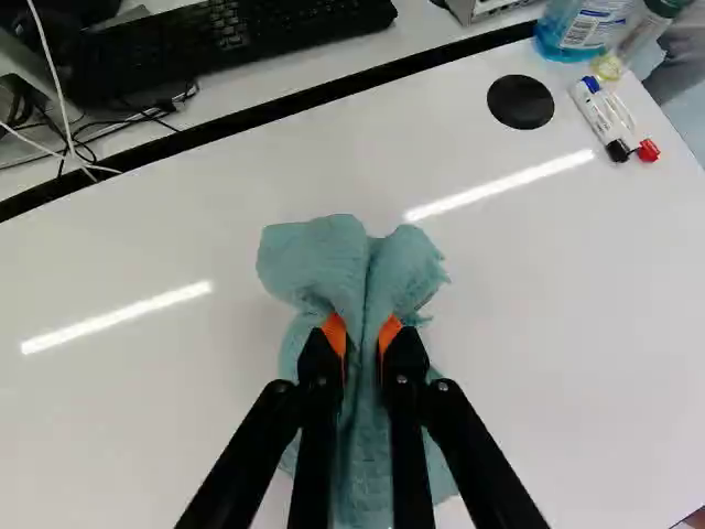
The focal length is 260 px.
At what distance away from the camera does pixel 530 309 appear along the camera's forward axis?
0.294m

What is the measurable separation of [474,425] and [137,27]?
23.27 inches

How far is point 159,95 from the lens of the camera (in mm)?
339

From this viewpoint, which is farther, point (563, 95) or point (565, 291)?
point (563, 95)

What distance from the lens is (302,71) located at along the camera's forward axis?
36.0 cm

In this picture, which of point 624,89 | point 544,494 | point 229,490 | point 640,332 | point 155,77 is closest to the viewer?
point 229,490

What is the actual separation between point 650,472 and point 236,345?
0.456 m

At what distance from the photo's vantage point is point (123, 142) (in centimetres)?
33.8

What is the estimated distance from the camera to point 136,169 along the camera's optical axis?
1.109ft

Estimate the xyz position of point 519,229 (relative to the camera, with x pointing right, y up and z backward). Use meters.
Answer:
(0.188, 0.054, -0.314)

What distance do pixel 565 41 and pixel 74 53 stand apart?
2.181 feet

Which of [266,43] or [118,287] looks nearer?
[118,287]

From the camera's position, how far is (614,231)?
312 millimetres

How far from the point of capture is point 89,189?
0.331 m

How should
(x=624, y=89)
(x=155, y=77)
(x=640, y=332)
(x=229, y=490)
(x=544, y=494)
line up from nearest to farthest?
(x=229, y=490) → (x=544, y=494) → (x=640, y=332) → (x=155, y=77) → (x=624, y=89)

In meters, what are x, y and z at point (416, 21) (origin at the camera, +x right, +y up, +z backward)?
(0.079, 0.371, -0.377)

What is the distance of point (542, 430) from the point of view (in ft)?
0.876

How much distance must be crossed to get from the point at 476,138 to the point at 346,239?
0.293 metres

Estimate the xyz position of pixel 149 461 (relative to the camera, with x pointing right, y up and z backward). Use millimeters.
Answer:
(-217, -189, -260)

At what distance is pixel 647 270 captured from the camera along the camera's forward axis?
0.302m

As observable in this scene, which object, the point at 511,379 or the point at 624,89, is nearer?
the point at 511,379

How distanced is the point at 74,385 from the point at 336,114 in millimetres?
444

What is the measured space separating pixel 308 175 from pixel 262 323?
7.44 inches
